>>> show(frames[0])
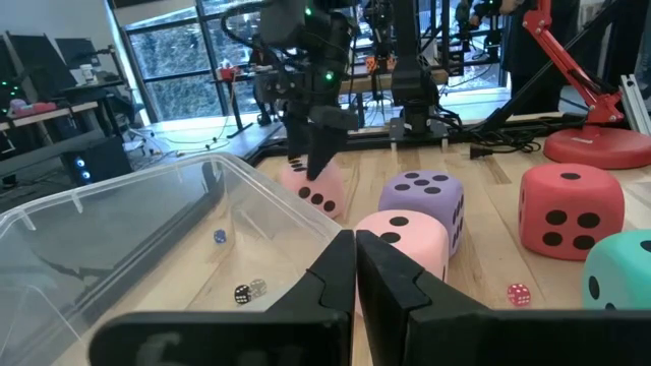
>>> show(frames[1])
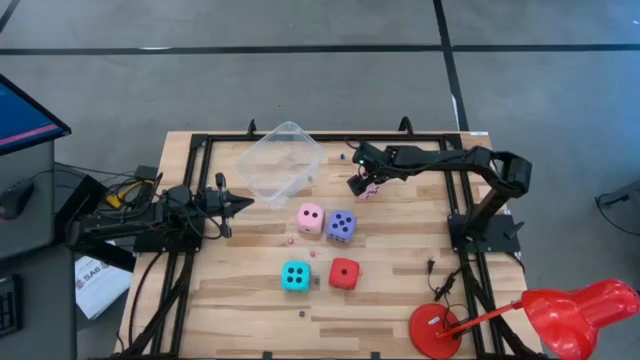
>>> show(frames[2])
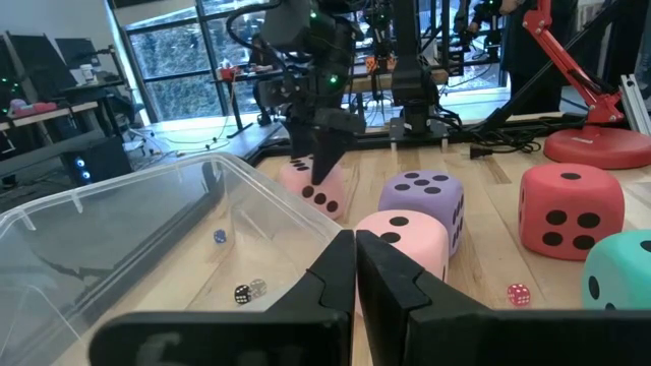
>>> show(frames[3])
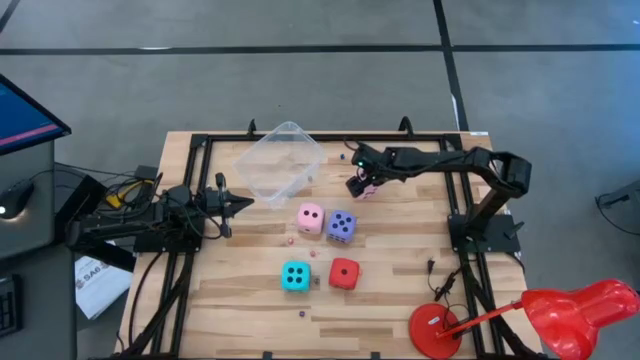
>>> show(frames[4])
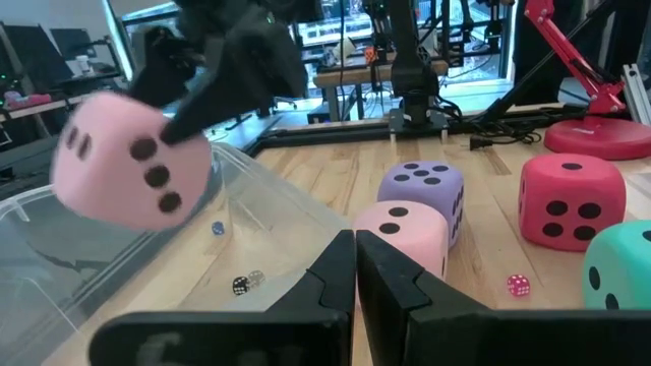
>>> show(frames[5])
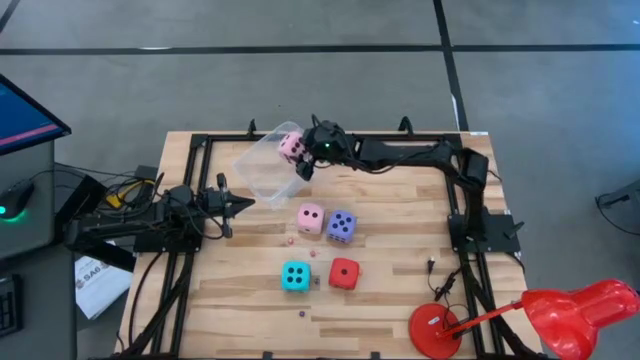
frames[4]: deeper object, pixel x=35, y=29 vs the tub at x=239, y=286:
pixel x=35, y=29
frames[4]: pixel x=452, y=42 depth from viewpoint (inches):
90
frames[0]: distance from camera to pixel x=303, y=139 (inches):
19
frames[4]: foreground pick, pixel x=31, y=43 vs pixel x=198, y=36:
pixel x=198, y=36
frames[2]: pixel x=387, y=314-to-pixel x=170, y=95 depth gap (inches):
202
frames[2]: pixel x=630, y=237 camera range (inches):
9
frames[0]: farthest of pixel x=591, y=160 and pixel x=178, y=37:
pixel x=178, y=37
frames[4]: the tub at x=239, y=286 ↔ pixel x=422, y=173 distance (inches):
9
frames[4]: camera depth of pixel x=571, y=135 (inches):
21
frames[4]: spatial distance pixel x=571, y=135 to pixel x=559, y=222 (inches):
12
